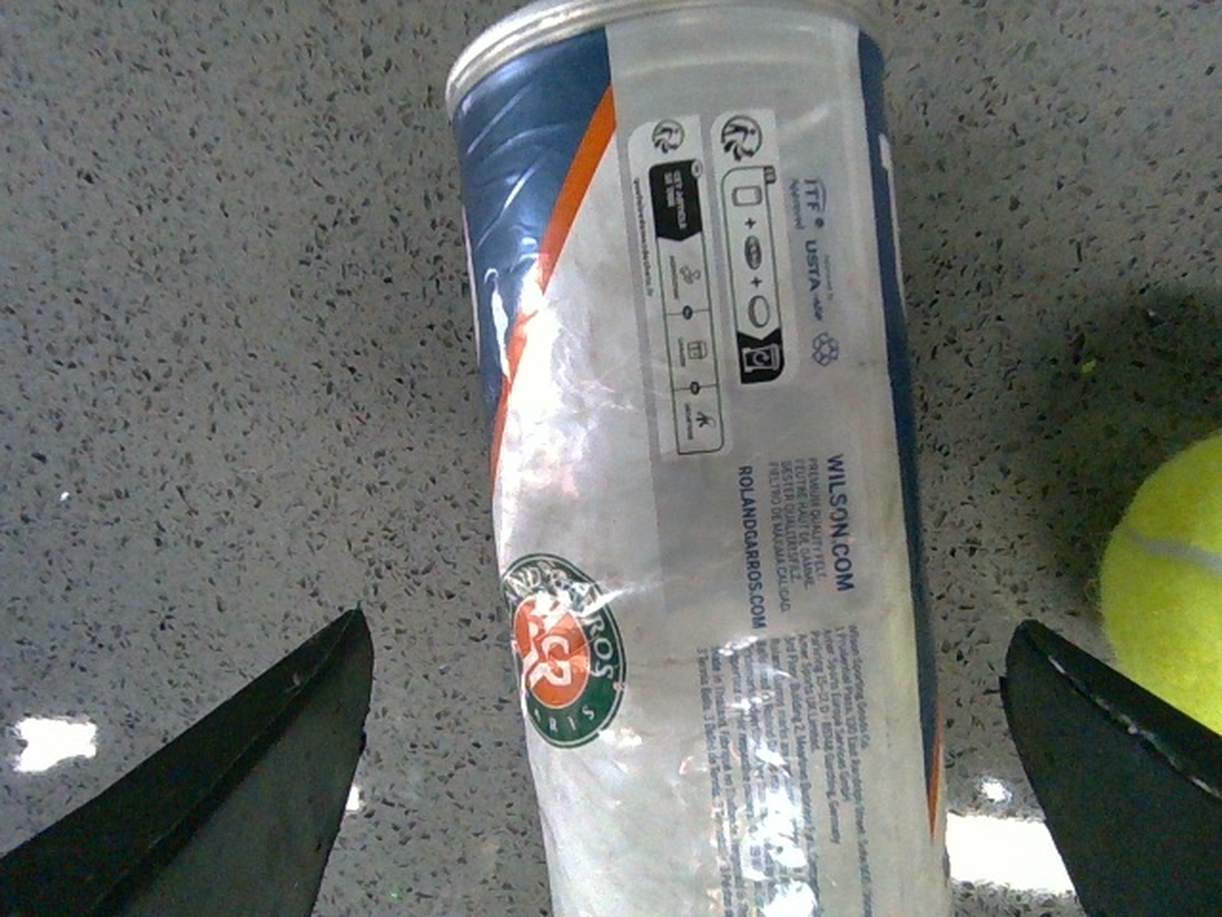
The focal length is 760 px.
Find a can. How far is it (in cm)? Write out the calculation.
Position in the image: (676, 163)
Endpoints: (492, 478), (913, 443)
Size in the image = sqrt((913 - 492)**2 + (478 - 443)**2) = 422 px
Actual size ~ 6.0 cm
Distance from the camera = focal length * actual size / size in the image = 760 * 6.0 / 422 = 10.8 cm
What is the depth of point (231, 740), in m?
0.072
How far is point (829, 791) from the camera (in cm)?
10.5
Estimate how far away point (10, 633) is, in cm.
20.6
